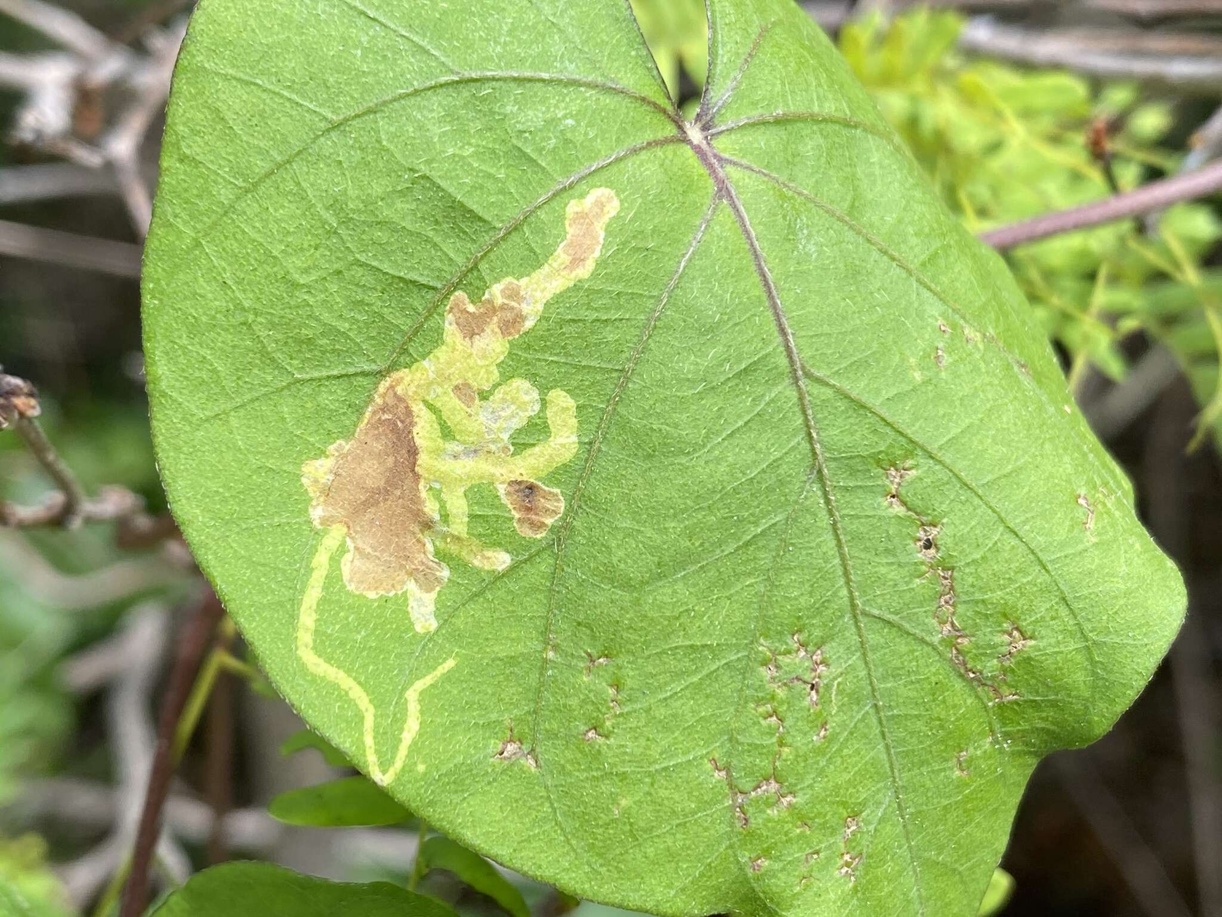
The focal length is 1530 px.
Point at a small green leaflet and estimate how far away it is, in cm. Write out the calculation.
Location: (338, 805)
Edges: (268, 805), (411, 813)
Size in pixels = √((411 − 268)² + (813 − 805)²) = 143 px
Actual size ≈ 1.3 cm
Distance = focal length × actual size ÷ size in pixels = 1530 × 1.3 ÷ 143 = 13.9 cm
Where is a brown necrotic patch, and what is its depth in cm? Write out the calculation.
Location: (380, 501)
Edges: (380, 391), (390, 594)
Size in pixels = √((390 − 380)² + (594 − 391)²) = 203 px
Actual size ≈ 1.5 cm
Distance = focal length × actual size ÷ size in pixels = 1530 × 1.5 ÷ 203 = 11.3 cm
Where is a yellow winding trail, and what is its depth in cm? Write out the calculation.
Location: (346, 680)
Edges: (314, 553), (402, 768)
Size in pixels = √((402 − 314)² + (768 − 553)²) = 232 px
Actual size ≈ 1.7 cm
Distance = focal length × actual size ÷ size in pixels = 1530 × 1.7 ÷ 232 = 11.2 cm
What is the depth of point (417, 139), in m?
0.11
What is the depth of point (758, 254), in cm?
11.8
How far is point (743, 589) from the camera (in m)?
0.12
